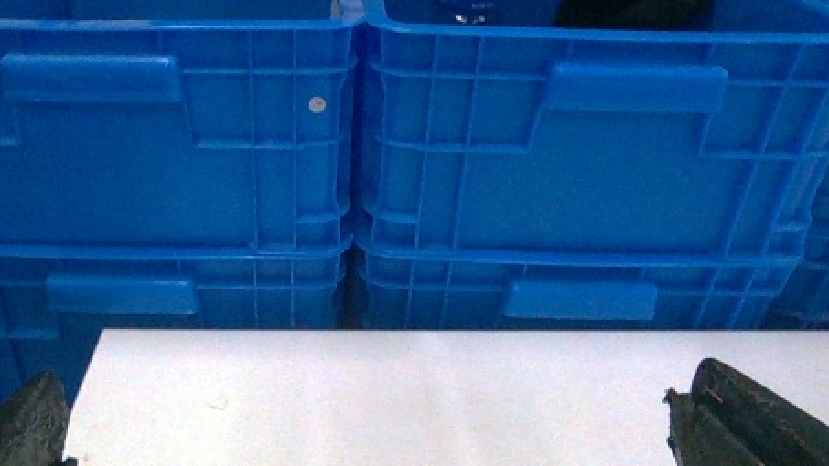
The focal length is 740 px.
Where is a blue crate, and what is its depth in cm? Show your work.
Location: (399, 287)
Opposite edges: (352, 281), (769, 302)
Size in pixels = √((769 - 352)² + (302 - 281)²) = 418 px
Actual size ≈ 29.8 cm
Depth = focal length × actual size / size in pixels = 740 × 29.8 / 418 = 52.8 cm
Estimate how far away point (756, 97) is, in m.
0.443
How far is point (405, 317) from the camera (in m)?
0.531
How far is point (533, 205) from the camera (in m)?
0.485
